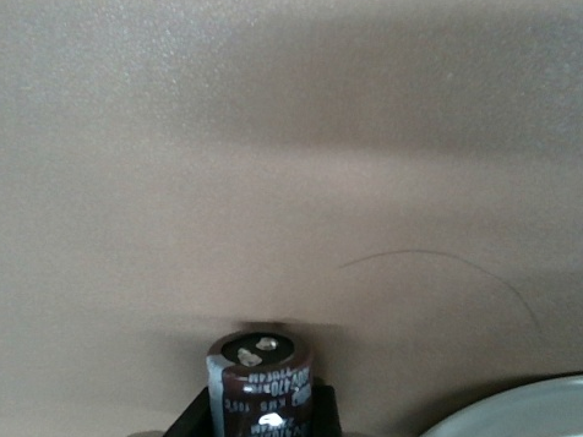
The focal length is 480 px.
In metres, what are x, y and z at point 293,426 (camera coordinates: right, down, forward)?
(0.001, 0.055, 0.123)

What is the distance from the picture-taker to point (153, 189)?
14.2cm

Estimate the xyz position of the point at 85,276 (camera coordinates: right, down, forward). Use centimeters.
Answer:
(-6.7, 1.9, 15.4)

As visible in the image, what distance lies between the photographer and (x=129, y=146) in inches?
5.47

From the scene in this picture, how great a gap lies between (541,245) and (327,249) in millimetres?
61

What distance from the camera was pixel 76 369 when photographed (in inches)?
6.50

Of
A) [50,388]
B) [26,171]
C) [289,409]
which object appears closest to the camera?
[289,409]

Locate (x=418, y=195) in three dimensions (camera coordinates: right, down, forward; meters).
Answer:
(0.036, -0.006, 0.133)

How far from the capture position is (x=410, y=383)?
15.1 centimetres

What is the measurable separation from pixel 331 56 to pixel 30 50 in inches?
3.28

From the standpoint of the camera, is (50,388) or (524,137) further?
(50,388)

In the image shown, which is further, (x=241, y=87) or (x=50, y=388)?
(x=50, y=388)

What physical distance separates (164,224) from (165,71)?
0.044 metres

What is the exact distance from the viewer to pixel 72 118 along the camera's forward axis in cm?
13.8

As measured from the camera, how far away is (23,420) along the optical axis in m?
0.176

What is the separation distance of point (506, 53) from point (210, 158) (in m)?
0.083

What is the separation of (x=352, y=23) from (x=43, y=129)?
0.304ft

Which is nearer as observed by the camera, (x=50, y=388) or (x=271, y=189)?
(x=271, y=189)

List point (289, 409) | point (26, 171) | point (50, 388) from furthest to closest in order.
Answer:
point (50, 388)
point (26, 171)
point (289, 409)

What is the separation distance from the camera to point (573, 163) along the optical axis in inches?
4.96

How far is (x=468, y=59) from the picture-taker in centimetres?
12.2

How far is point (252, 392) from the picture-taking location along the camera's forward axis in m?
0.119

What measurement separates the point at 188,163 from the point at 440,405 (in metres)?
0.112
